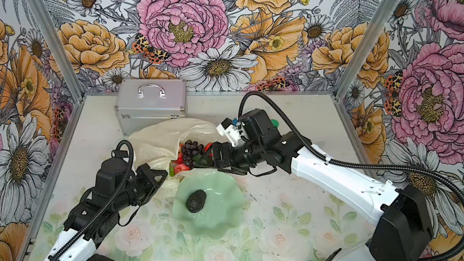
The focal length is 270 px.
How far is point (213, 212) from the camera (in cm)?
88.5
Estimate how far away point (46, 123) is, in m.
1.032
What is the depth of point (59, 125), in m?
1.119
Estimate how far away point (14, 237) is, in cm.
84.0
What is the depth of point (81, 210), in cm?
55.7
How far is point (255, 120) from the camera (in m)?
0.626
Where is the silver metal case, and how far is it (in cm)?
(140, 103), 100.9 cm
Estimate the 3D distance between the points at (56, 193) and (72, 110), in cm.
44.0
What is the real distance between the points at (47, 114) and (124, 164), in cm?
60.2
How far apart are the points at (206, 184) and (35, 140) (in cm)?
61.5
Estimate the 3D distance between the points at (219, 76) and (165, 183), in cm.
63.1
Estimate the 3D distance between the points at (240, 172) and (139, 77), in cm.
70.3
